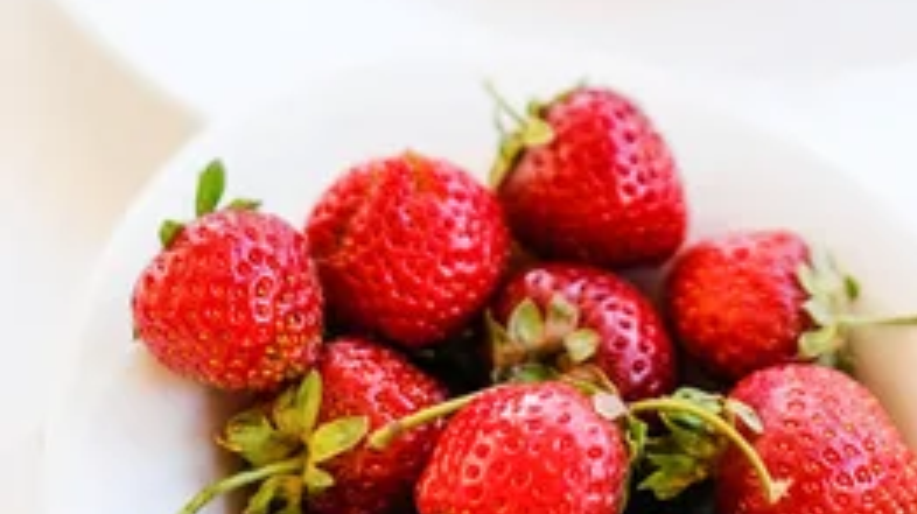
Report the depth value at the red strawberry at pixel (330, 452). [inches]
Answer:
15.3 in
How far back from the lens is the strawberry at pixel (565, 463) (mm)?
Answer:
379 mm
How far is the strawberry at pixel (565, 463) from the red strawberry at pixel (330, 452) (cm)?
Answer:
3.0 cm
